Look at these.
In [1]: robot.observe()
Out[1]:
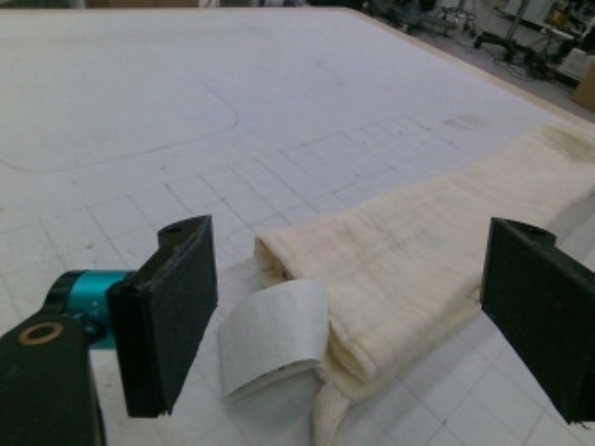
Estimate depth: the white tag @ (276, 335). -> 13.3 centimeters
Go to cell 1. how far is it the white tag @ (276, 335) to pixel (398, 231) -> 8.8 centimeters
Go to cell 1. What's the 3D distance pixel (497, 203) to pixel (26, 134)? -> 26.9 centimeters
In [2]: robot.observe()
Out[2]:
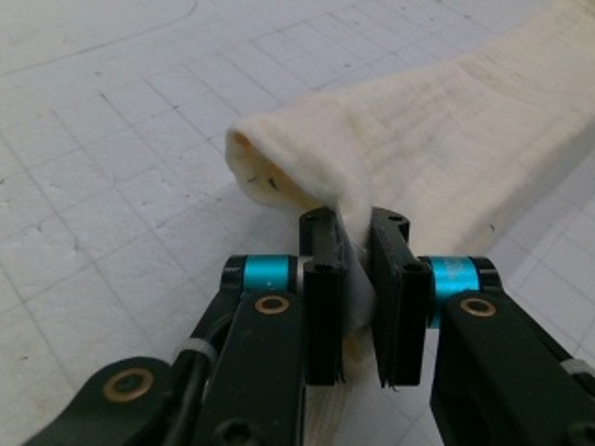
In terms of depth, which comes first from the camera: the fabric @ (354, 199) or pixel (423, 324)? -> Pixel (423, 324)
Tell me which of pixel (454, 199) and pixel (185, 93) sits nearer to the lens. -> Pixel (454, 199)
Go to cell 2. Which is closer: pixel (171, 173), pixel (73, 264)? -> Pixel (73, 264)
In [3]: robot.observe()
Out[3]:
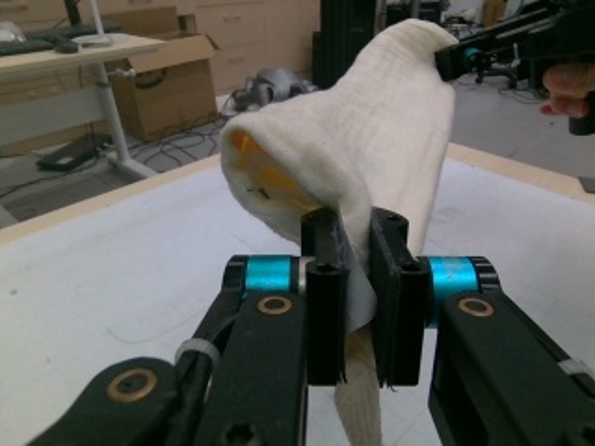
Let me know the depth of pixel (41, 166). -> 215.5 centimeters
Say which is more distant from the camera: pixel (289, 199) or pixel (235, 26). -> Pixel (235, 26)
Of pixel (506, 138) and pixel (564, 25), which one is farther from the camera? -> Pixel (506, 138)
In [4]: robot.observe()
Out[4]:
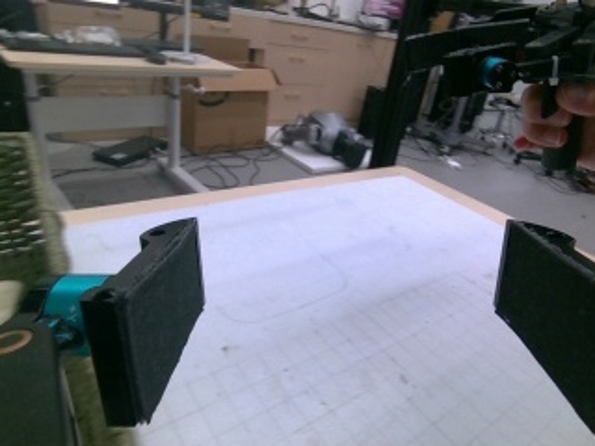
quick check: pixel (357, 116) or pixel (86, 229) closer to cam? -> Pixel (86, 229)
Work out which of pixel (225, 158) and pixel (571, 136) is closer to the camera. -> Pixel (571, 136)
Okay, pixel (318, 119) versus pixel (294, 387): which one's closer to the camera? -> Pixel (294, 387)
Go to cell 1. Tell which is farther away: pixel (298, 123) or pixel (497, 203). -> Pixel (298, 123)
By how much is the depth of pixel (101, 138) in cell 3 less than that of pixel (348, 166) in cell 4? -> 43.5 centimeters
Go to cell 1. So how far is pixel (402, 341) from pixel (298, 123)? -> 19.1 centimeters
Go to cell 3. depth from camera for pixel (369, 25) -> 332.5 centimeters
